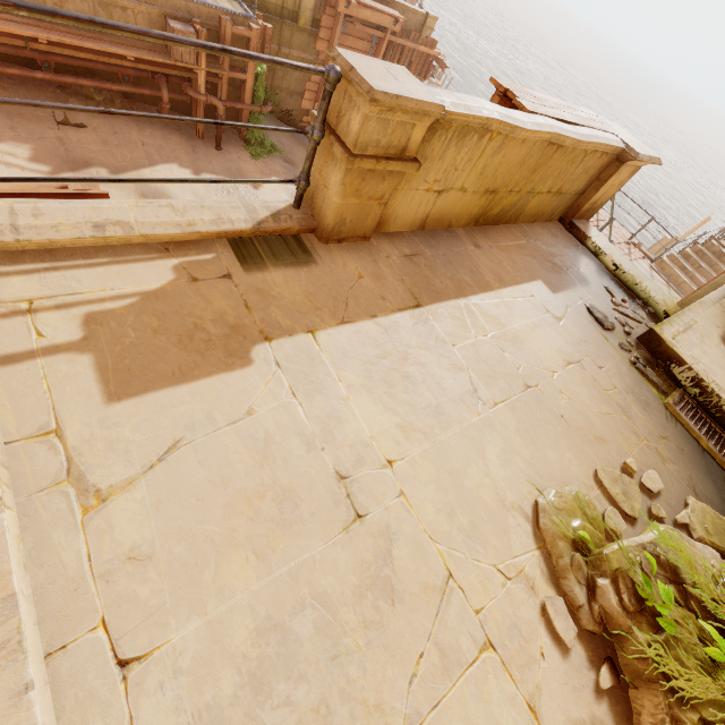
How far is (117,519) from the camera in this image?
149 centimetres

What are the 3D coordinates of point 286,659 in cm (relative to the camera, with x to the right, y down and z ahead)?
(-30, 118, 144)

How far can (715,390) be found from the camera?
375cm

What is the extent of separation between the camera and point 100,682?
4.03 feet

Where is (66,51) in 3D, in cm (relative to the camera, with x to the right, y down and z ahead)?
(-661, -694, 809)

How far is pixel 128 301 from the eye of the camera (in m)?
2.06

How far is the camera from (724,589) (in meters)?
2.19

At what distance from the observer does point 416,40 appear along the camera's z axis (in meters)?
14.1

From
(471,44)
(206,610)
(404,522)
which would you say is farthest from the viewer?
(471,44)

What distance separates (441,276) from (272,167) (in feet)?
36.3

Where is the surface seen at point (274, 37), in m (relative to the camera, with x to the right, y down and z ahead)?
(-2.85, -10.55, 11.78)

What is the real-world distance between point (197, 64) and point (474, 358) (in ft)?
36.6

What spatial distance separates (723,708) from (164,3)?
13.9 m

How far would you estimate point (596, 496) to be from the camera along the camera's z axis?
2.56 metres

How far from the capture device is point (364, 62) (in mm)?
2307

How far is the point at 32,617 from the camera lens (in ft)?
4.00

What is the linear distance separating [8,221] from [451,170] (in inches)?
123

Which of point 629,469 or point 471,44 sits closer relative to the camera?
point 629,469

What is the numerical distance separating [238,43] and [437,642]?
44.0 ft

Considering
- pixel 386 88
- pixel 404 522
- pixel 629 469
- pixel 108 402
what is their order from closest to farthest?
pixel 108 402 < pixel 404 522 < pixel 386 88 < pixel 629 469

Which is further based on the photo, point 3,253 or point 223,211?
point 223,211

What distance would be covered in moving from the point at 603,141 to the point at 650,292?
2.07 m

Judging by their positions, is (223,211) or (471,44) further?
(471,44)
